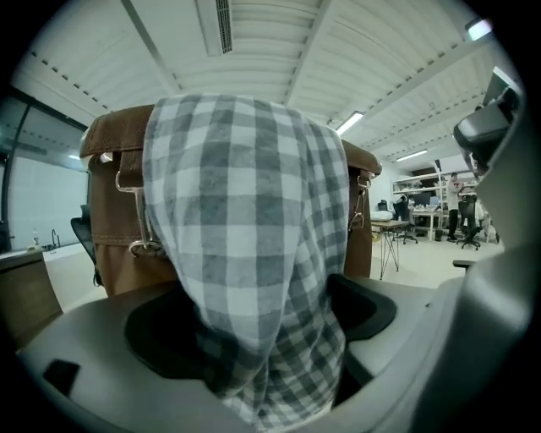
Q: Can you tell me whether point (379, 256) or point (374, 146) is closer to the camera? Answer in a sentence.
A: Point (379, 256) is closer.
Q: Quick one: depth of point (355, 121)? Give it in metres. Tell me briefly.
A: Depth: 1.81 m.
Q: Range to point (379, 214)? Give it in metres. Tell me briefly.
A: Roughly 1.67 m.
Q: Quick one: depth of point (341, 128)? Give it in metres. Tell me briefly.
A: Looks like 2.12 m.
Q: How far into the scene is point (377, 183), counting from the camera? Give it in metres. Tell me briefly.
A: 3.89 m.
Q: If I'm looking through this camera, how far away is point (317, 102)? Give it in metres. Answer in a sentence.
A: I'd say 1.90 m.
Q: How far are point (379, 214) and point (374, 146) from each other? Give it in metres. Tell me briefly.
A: Best guess: 3.63 m.
